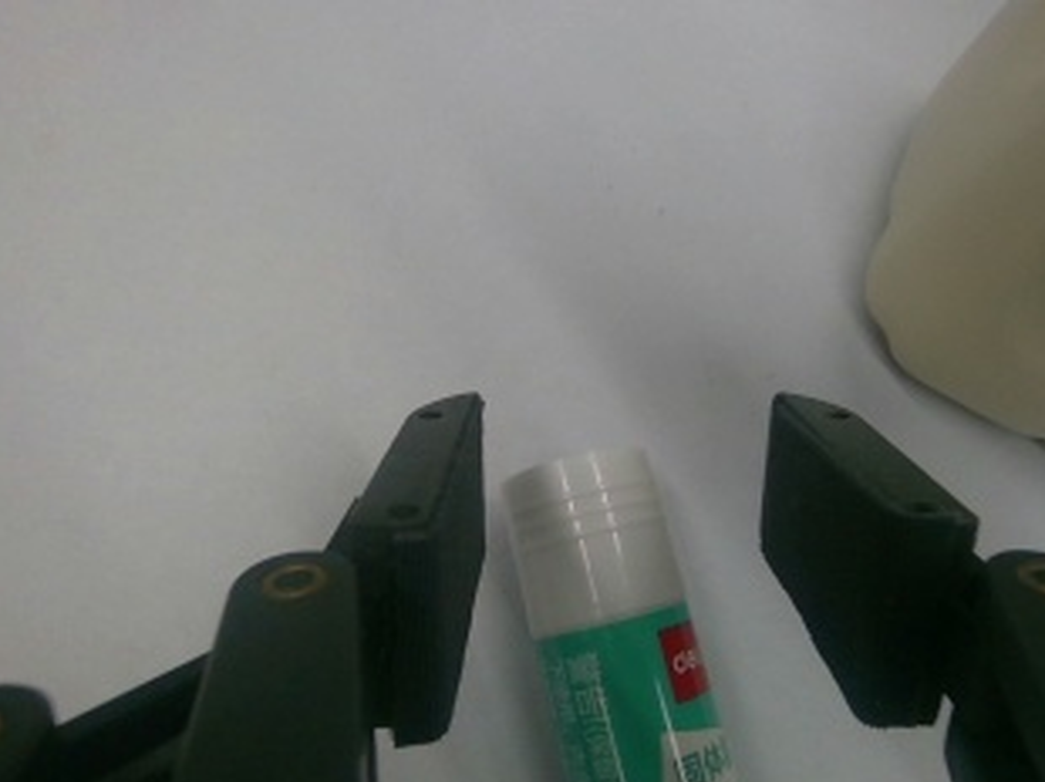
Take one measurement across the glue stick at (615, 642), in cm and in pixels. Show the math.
True span ~ 2.5 cm
Endpoints: (539, 662), (693, 623)
Span in pixels = sqrt((693 - 539)**2 + (662 - 623)**2) = 159 px
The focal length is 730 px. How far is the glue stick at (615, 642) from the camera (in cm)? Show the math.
Distance = focal length * true span / span in pixels = 730 * 2.5 / 159 = 11.5 cm
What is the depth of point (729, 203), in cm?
15.9
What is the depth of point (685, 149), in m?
0.161
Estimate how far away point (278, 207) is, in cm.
14.2
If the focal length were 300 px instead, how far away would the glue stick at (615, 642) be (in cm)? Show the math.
Distance = focal length * true span / span in pixels = 300 * 2.5 / 159 = 4.7 cm
